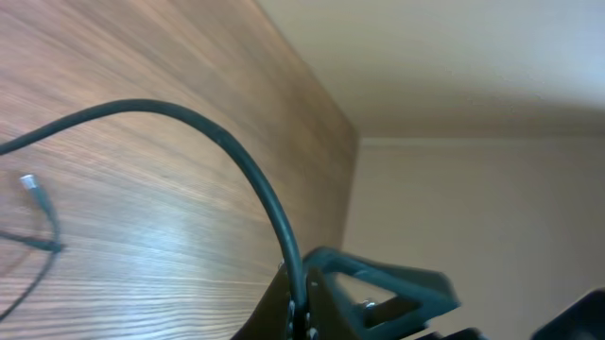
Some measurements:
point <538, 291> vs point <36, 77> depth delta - 42.1 cm
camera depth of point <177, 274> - 45.1 cm
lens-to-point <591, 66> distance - 58.1 cm
